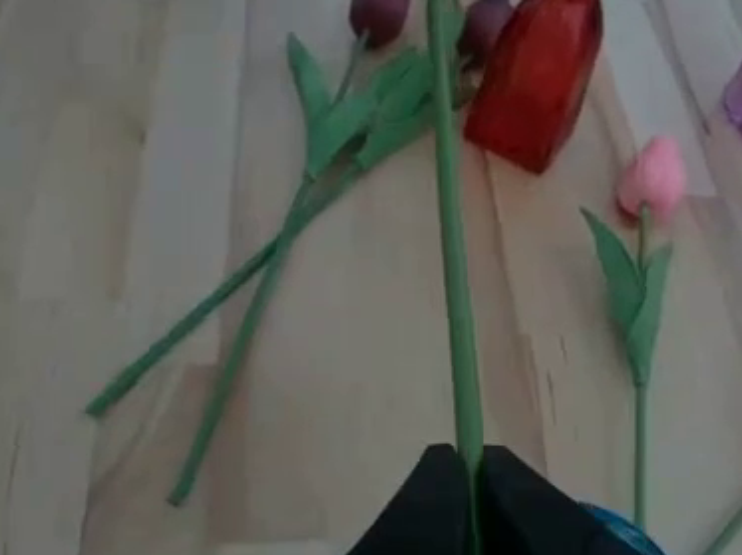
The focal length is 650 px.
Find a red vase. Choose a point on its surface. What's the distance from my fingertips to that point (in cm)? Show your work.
Where the fingertips would meet: at (472, 471), depth: about 10.9 cm
Red vase: at (526, 110), depth: about 33.6 cm
Ahead = object depth - fingertip depth = 33.6 - 10.9 = 22.7 cm
Right of the fingertips: about 5.0 cm
Down from the fingertips: about -14.9 cm
Total distance = sqrt(ahead^2 + right^2 + down^2) = sqrt(22.7^2 + 5.0^2 + (-14.9)^2) = 27.6 cm
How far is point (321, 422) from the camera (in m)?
0.274
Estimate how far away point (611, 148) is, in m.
0.376
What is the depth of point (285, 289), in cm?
30.3
